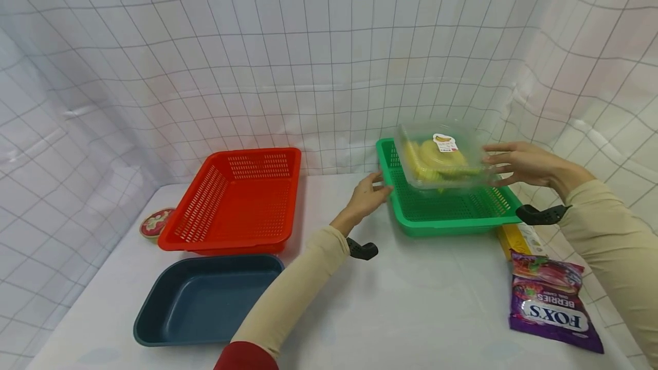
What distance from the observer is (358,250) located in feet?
1.363

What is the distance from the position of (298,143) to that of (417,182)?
367 mm

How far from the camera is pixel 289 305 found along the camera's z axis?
346 millimetres

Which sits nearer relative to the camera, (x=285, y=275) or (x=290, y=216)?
(x=285, y=275)

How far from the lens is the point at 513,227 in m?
0.552

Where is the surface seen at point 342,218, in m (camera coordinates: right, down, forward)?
(0.006, 0.064, 0.431)

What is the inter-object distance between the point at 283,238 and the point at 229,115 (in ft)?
1.269

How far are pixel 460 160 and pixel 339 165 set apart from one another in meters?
0.339

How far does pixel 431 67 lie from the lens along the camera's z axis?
57.5cm

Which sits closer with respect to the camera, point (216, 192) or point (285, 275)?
point (285, 275)

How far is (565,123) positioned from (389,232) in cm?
41.2

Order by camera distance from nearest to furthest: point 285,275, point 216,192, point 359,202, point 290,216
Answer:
point 285,275 < point 359,202 < point 290,216 < point 216,192

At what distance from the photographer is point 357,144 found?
0.721 meters

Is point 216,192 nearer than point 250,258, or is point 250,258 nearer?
point 250,258

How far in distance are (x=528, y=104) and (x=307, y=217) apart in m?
0.562

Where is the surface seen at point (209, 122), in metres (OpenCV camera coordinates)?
(-0.334, -0.180, 0.633)

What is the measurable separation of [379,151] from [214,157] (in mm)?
462

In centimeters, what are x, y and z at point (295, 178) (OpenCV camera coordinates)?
(-11.0, -1.8, 61.1)

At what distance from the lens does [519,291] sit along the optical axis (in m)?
0.456

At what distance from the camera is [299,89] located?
578 mm

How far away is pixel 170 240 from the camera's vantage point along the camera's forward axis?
48.9 centimetres

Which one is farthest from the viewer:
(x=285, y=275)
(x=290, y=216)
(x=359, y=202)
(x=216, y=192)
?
(x=216, y=192)

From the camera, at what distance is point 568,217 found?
34.1cm
